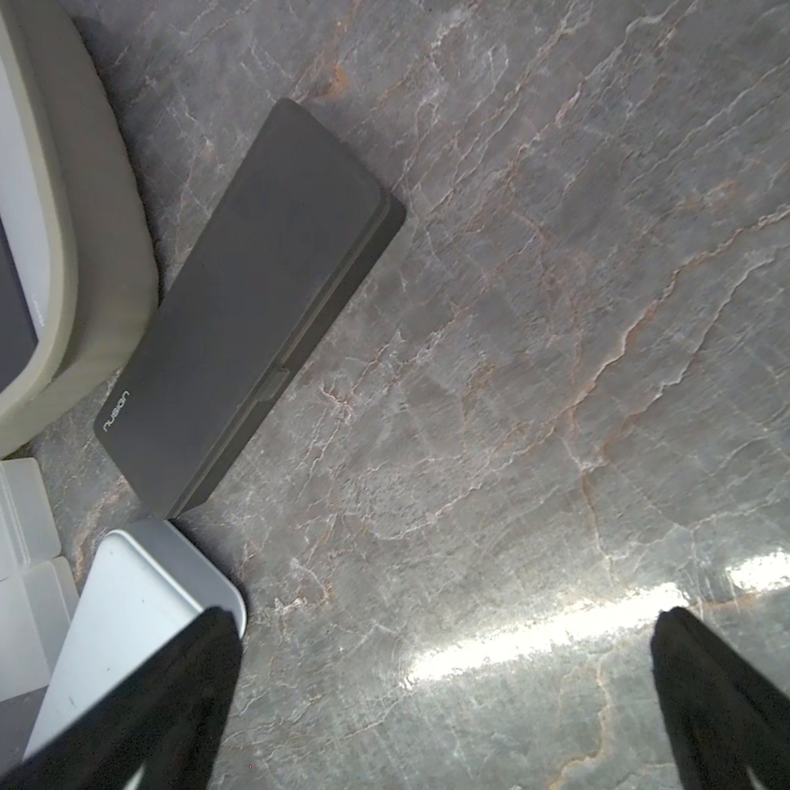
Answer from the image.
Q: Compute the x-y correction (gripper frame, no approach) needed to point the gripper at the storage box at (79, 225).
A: 17.0 centimetres left and 5.8 centimetres up.
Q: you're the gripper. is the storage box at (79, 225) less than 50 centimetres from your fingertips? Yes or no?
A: Yes.
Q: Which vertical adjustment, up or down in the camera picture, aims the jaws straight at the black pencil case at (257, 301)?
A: up
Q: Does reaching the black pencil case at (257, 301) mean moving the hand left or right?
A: left
